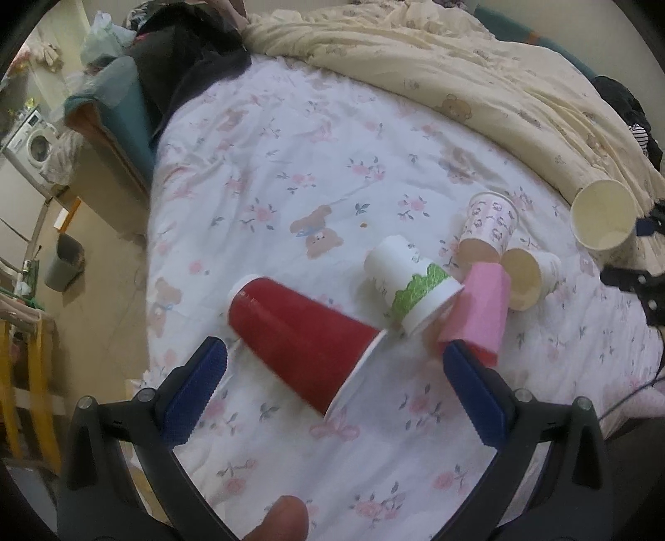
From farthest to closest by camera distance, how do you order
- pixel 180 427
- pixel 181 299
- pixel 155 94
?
pixel 155 94
pixel 181 299
pixel 180 427

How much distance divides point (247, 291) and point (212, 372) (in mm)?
119

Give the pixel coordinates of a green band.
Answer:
(411, 283)

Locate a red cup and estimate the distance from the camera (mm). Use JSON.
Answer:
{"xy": [303, 346], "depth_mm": 172}

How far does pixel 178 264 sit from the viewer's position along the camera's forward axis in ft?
0.85

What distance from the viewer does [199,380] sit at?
0.08 metres

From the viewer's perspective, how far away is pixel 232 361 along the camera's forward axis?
228mm

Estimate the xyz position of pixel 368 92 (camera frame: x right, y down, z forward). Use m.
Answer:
(0.068, -0.351, 0.425)

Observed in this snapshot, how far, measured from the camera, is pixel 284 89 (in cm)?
42.9

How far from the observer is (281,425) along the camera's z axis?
20.1cm

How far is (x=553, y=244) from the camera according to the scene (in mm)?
276

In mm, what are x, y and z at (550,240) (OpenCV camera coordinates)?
(322, -39, 278)

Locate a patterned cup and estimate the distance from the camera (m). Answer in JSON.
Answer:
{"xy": [488, 224], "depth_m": 0.238}

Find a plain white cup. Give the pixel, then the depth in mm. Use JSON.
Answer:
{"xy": [530, 274], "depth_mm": 212}

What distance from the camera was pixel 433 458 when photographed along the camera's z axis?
0.615 ft

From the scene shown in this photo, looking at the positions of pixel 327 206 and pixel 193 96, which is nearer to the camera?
pixel 327 206

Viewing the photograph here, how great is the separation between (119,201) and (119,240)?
18.01 inches

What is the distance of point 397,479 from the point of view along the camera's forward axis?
0.583 ft

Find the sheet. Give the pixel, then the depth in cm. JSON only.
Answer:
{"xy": [291, 174], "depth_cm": 32.8}

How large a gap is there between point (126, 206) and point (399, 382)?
33.33 inches

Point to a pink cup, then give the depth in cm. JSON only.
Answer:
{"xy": [478, 311], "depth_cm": 20.1}

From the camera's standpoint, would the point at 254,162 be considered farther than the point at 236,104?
No

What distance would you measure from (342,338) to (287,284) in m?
0.11
